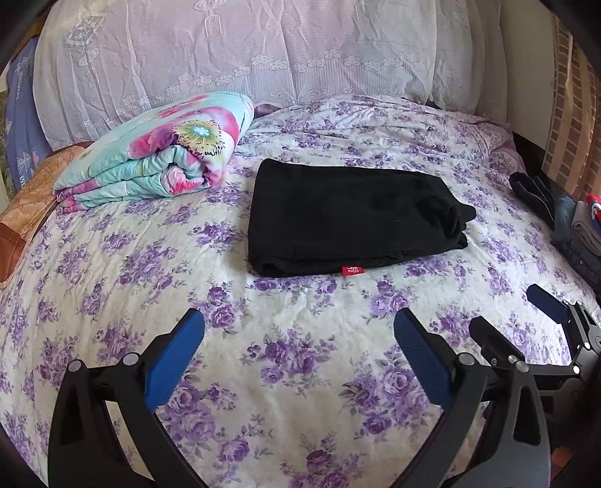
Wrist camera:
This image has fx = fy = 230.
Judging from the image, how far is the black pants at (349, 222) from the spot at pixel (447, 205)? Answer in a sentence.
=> The 3D distance between the black pants at (349, 222) and the spot at pixel (447, 205) comes to 13.7 cm.
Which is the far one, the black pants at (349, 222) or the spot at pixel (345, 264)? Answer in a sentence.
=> Out of the black pants at (349, 222) and the spot at pixel (345, 264), the one further from the camera is the black pants at (349, 222).
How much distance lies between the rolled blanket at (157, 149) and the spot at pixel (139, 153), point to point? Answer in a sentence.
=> From the rolled blanket at (157, 149) to the spot at pixel (139, 153) it is 3.7 cm.
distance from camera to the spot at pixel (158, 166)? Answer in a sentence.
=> Looking through the camera, the spot at pixel (158, 166) is about 29.9 cm away.
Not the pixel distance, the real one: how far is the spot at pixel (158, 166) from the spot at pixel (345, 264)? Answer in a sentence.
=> distance from the spot at pixel (158, 166) to the spot at pixel (345, 264) is roughly 31.1 cm
